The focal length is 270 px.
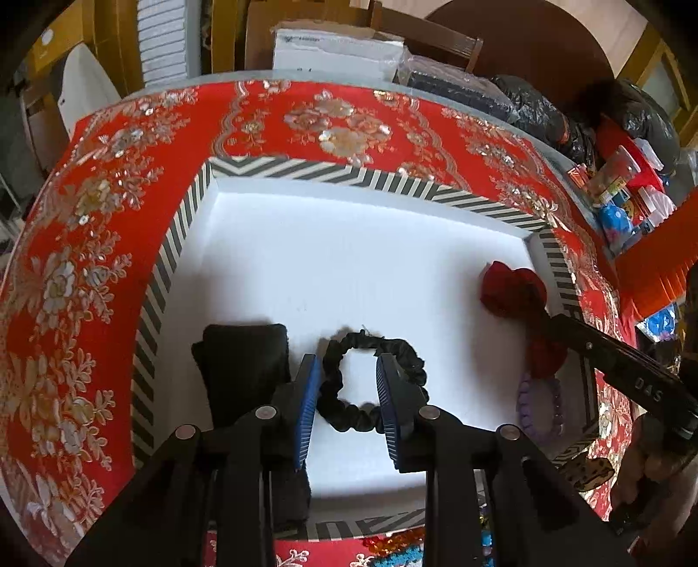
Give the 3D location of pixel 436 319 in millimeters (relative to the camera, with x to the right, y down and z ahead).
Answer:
(62, 19, 184)

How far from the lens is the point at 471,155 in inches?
12.33

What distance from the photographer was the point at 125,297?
14.2cm

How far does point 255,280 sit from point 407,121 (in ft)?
1.014

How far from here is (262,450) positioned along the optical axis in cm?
6.4

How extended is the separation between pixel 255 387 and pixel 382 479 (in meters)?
0.093

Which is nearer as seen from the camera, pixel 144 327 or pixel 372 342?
pixel 144 327

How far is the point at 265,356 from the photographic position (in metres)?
0.125

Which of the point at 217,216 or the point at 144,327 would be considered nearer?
the point at 144,327

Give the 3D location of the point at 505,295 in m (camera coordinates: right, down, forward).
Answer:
(0.128, 0.001, 0.194)

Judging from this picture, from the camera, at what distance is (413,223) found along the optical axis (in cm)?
21.7

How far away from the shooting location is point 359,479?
5.05 inches

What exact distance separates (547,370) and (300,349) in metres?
0.189

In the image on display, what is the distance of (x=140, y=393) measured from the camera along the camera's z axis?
9.6 cm

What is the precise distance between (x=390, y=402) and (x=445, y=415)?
2.0 centimetres

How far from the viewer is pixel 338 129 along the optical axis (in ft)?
0.877

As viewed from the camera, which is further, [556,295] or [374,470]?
[556,295]
